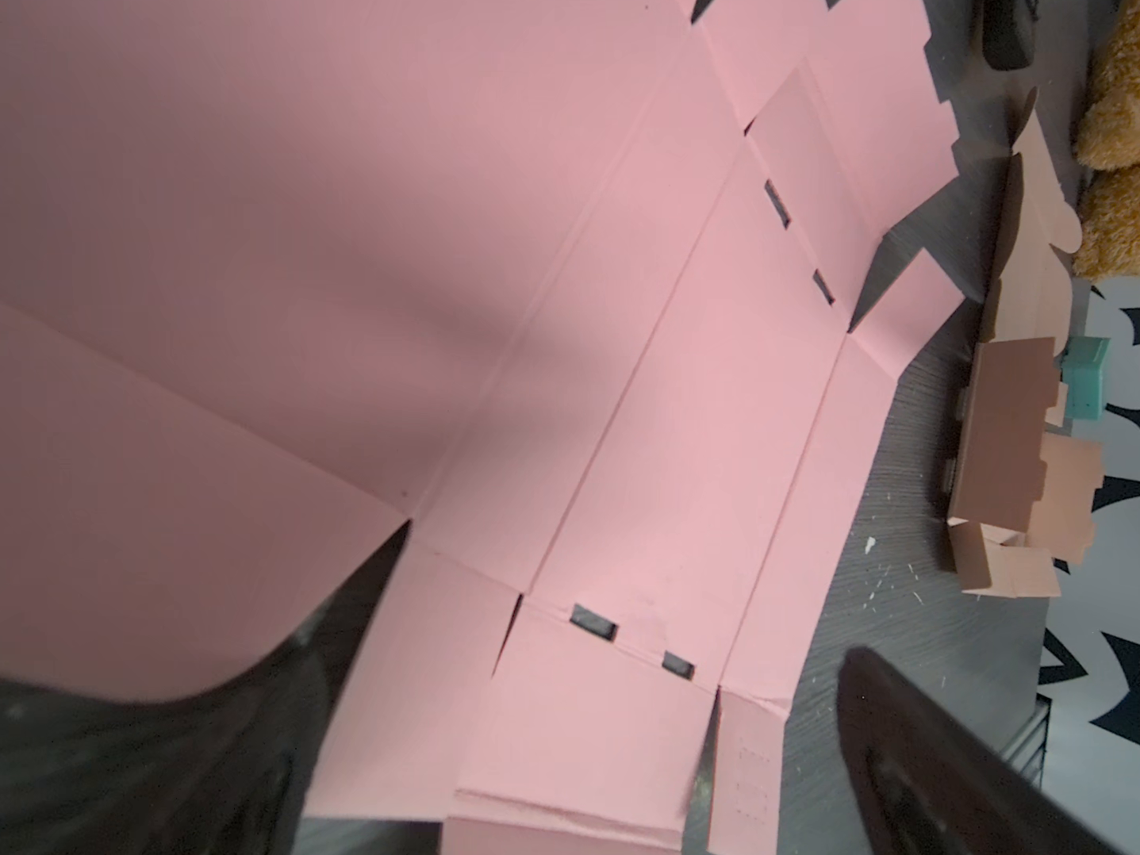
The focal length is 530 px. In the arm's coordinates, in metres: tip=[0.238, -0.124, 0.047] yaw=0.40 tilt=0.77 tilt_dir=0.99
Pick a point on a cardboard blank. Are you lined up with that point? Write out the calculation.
Cardboard blank: pixel (420, 672)
Going straight down, the gripper lands at: (464, 602)
Gap right in the image ≈ -0.010 m
Gap up in the image ≈ -0.012 m
Image right, in the arm's axes = (cos(yaw), sin(yaw)) = (cos(0.40), sin(0.40)) = (0.921, 0.389)
Image up, in the arm's axes = (-sin(yaw), cos(yaw)) = (-0.389, 0.921)
Move = gap right * image right + gap up * image up = -0.010 * (0.921, 0.389) + (-0.012) * (-0.389, 0.921) = (-0.005, -0.015) m
New position = tip + move = (0.238, -0.124) + (-0.005, -0.015) = (0.233, -0.139) m
Distance to move = sqrt((-0.005)^2 + (-0.015)^2) = 0.016 m
Lined up (within 0.02 m)? 0.016 < 0.02, so yes
